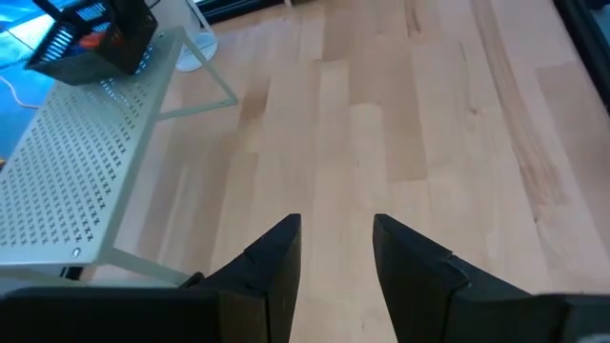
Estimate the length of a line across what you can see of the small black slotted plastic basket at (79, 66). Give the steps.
Physical size ≈ 14.1 cm
Edges: (41, 42), (149, 42)
Size in pixels = 149 - 41 = 108 px
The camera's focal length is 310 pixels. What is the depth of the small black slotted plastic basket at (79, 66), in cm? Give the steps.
Distance from the camera = focal length * physical size / size in pixels = 310 * 14.1 / 108 = 40.5 cm
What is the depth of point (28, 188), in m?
0.36
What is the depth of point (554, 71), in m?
0.37
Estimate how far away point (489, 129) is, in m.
0.37
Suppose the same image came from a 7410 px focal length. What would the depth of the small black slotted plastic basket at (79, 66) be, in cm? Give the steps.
Distance from the camera = focal length * physical size / size in pixels = 7410 * 14.1 / 108 = 967.4 cm
